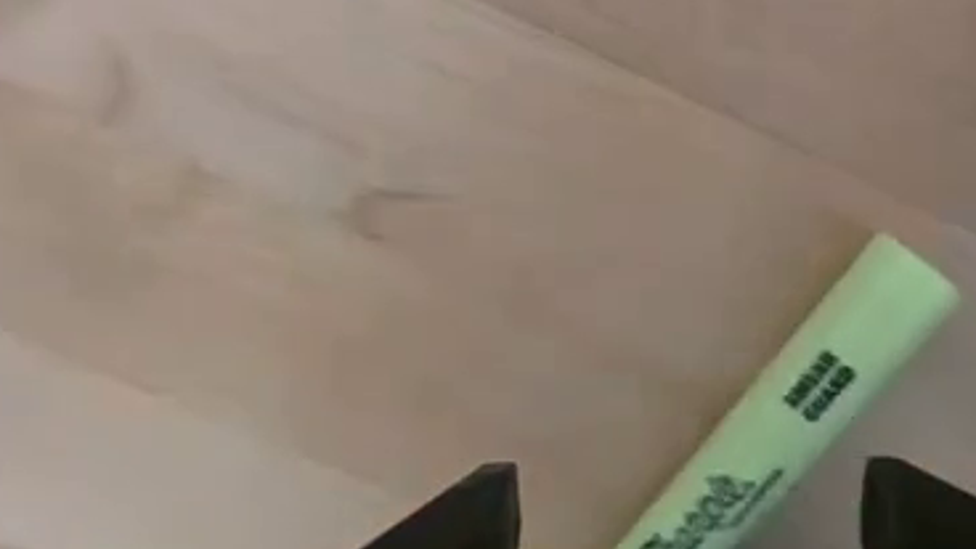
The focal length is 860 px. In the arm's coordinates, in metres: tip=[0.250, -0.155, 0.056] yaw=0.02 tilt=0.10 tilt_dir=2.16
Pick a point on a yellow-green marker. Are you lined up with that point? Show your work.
Yellow-green marker: at (738, 502)
Going straight down, the gripper lands at: (673, 387)
Error right in the picture ~ 0.012 m
Error up in the picture ~ -0.018 m
Picture right, in the arm's axes = (cos(yaw), sin(yaw)) = (cos(0.02), sin(0.02)) = (1.000, 0.020)
Picture up, in the arm's axes = (-sin(yaw), cos(yaw)) = (-0.020, 1.000)
Move = error right * picture right + error up * picture up = 0.012 * (1.000, 0.020) + (-0.018) * (-0.020, 1.000) = (0.012, -0.018) m
Goal = tip + move = (0.250, -0.155) + (0.012, -0.018) = (0.262, -0.173) m
Length of the move = sqrt(0.012**2 + (-0.018)**2) = 0.022 m
Lined up (within 0.02 m)? 0.022 >= 0.02, so no
